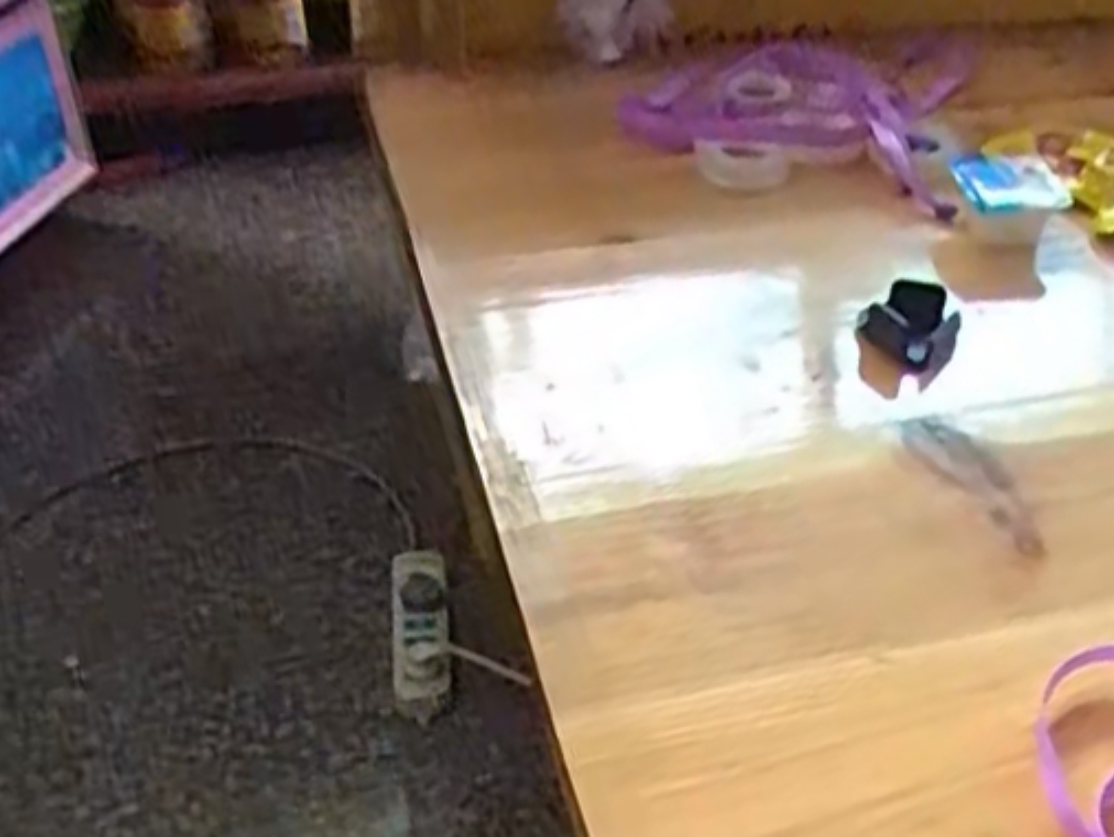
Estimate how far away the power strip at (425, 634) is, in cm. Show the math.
Edges: (416, 550), (424, 716)
True size ≈ 16.3 cm
Apparent size = √((424 − 416)² + (716 − 550)²) = 166 px
Focal length ≈ 1320 px
Depth = focal length × true size / apparent size = 1320 × 16.3 / 166 = 129.6 cm
